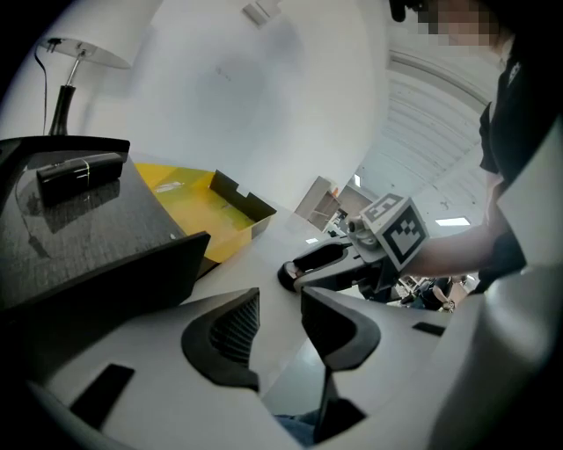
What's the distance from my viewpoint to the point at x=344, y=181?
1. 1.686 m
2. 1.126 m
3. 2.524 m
1
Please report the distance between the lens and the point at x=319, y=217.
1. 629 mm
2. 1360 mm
2
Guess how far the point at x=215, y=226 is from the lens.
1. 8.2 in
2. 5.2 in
1
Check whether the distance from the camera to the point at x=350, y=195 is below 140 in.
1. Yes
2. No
2
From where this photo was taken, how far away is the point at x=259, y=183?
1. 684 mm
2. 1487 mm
1
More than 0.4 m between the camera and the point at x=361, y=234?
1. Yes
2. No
2
